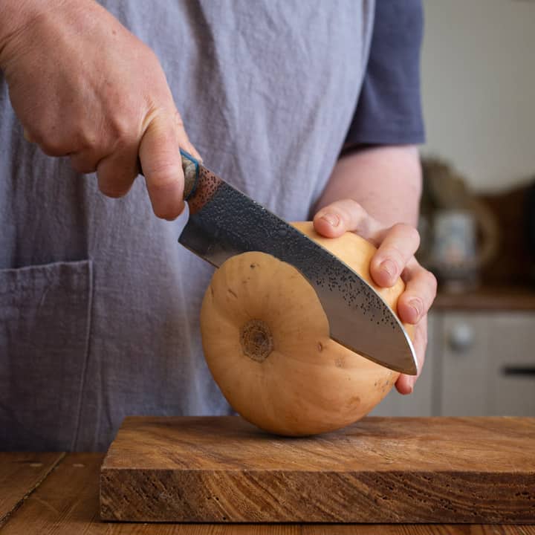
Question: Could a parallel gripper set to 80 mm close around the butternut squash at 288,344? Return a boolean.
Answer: false

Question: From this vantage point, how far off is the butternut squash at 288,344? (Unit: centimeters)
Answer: Somewhere near 78.3 cm.

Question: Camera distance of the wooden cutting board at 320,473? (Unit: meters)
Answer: Looks like 0.725 m.

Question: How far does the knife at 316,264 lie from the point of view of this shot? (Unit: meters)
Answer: Approximately 0.762 m.

